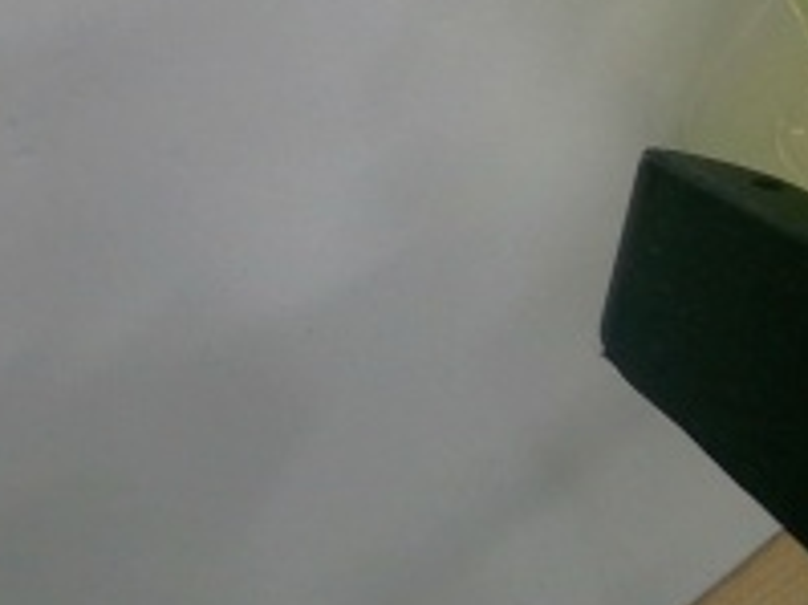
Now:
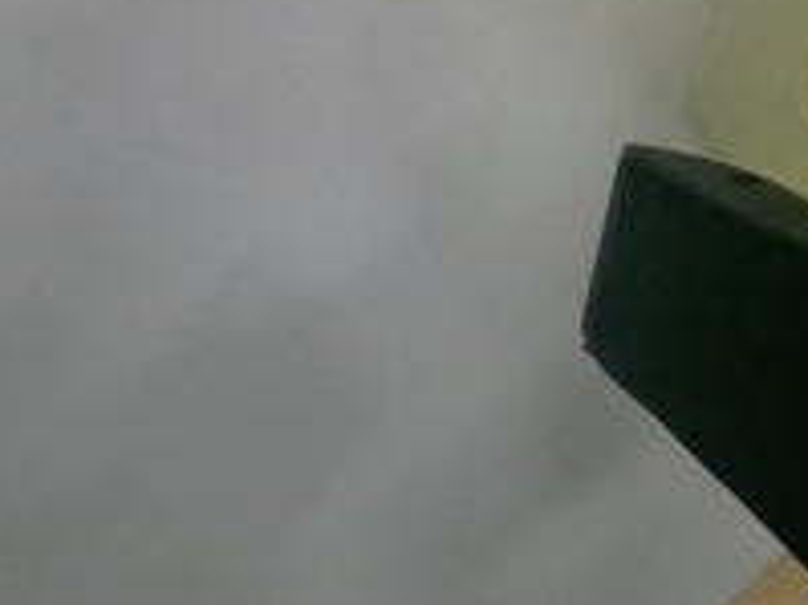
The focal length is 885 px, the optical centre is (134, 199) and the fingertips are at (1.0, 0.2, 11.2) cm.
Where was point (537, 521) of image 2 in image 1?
[523, 519]
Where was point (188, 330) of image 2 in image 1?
[199, 329]
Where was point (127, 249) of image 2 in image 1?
[145, 252]
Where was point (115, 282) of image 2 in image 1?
[131, 281]
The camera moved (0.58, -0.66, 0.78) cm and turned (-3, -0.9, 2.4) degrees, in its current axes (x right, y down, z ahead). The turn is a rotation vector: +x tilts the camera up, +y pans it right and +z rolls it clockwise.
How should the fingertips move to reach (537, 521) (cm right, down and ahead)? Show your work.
Match in image 1: (523, 519)
Lens distortion: small
With the camera's turn undone = (523, 519) rotated by (3, 0.9, -2.4) degrees = (545, 453)
Shift in y = 453 - 521 = -68 px
Pixels from centre = 453 - 199 = 254 px
Depth = (focal length * move down - pixels from centre * move ahead) / shift = (885 * (-0.66) - 254 * 0.78) / (-68) = (-584.1 - 198.12) / (-68) = -782.22 / (-68) = 11.5 cm
Right of the camera = (x - centre x) * depth / focal length = (537 - 134) * 11.5 / 885 = 5.2 cm
Down from the camera = (y - centre y) * depth / focal length = (521 - 199) * 11.5 / 885 = 4.2 cm
From the fingertips = (right, down, depth) - fingertips = (5.2, 4.2, 11.5) - (1.0, 0.2, 11.2) = (4.2, 4.0, 0.3) cm
Would the fingertips close on that exact spot? no
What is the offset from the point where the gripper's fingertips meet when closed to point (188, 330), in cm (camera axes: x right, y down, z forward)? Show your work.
Match in image 1: (199, 329)
Lens distortion: small
With the camera's turn undone = (199, 329) rotated by (3, 0.9, -2.4) degrees = (217, 279)
Shift in y = 279 - 330 = -51 px
Pixels from centre = 279 - 199 = 80 px
Depth = (focal length * move down - pixels from centre * move ahead) / shift = (885 * (-0.66) - 80 * 0.78) / (-51) = (-584.1 - 62.4) / (-51) = -646.5 / (-51) = 12.7 cm
Right of the camera = (x - centre x) * depth / focal length = (188 - 134) * 12.7 / 885 = 0.8 cm
Down from the camera = (y - centre y) * depth / focal length = (330 - 199) * 12.7 / 885 = 1.9 cm
From the fingertips = (right, down, depth) - fingertips = (0.8, 1.9, 12.7) - (1.0, 0.2, 11.2) = (-0.2, 1.7, 1.5) cm
Would the fingertips close on that exact spot? no
